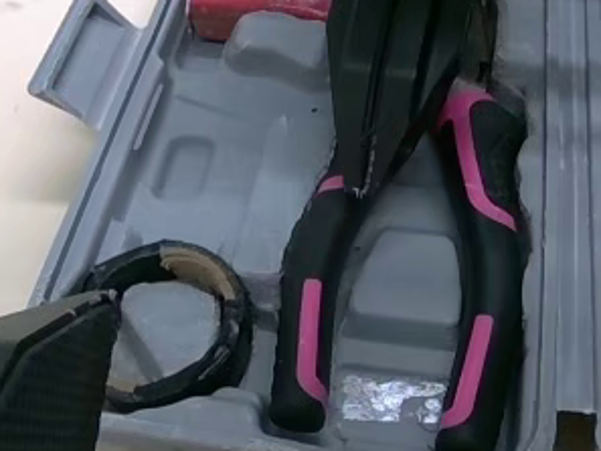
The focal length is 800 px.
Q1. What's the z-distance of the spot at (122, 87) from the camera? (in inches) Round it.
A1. 9 inches.

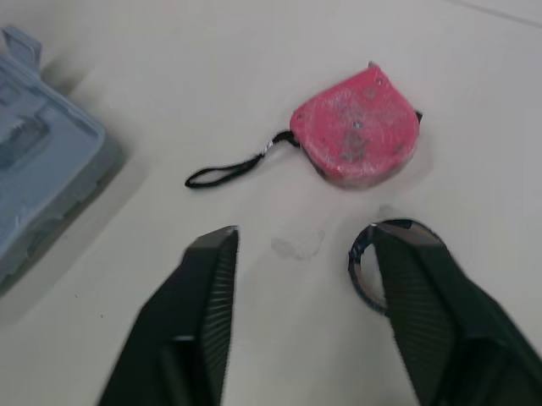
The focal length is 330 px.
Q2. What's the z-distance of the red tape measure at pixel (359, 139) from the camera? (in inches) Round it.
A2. 6 inches.

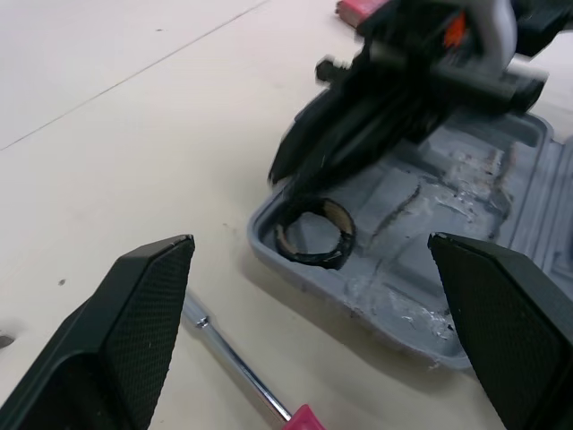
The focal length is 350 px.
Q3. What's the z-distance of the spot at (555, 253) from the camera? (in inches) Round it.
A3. 7 inches.

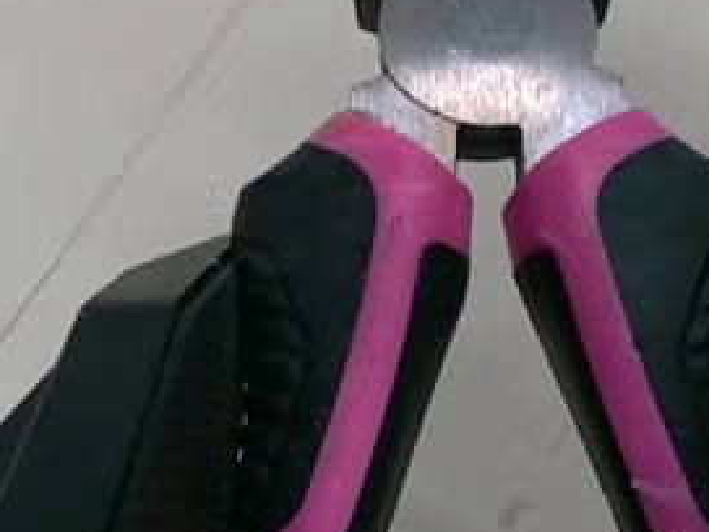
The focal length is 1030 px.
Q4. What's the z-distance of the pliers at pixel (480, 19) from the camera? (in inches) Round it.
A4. 4 inches.

